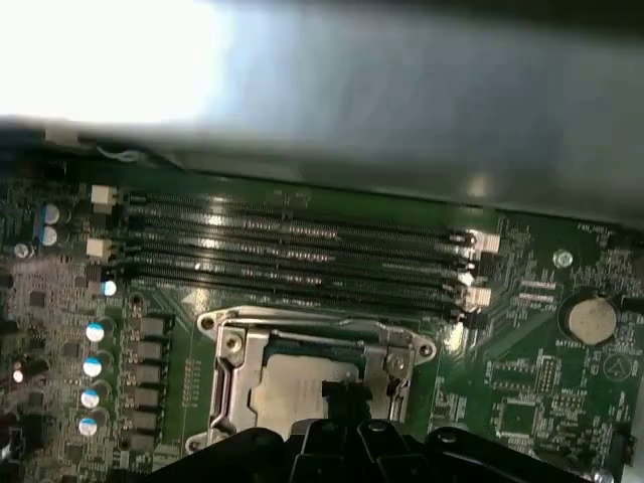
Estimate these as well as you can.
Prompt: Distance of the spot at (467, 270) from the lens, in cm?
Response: About 16.2 centimetres.

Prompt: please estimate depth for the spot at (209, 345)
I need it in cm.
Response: It's about 17.4 centimetres away.

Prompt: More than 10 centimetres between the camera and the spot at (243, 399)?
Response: yes

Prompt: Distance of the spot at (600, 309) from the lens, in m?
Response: It's roughly 0.165 metres from the lens.

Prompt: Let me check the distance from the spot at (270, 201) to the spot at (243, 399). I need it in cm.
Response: Roughly 8.5 centimetres in a straight line.

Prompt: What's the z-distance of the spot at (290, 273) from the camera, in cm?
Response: Looks like 16.9 centimetres.

